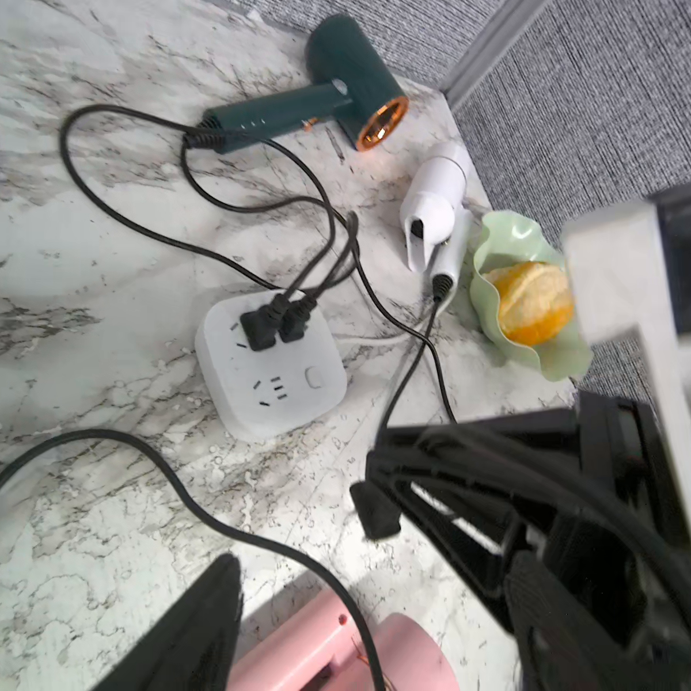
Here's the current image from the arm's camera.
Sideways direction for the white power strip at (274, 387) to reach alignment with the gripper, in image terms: right.
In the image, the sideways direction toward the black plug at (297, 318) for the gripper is left.
